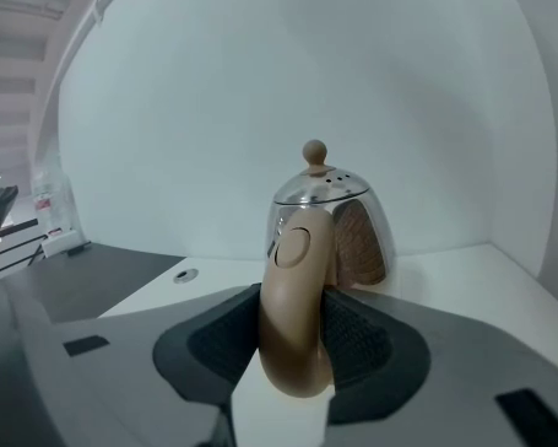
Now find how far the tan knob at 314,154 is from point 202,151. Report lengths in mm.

363 mm

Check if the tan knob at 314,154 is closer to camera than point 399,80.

Yes

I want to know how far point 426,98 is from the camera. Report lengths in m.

0.224 m

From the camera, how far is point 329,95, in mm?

282 mm

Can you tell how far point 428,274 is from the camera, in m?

0.272 m

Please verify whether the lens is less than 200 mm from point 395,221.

No

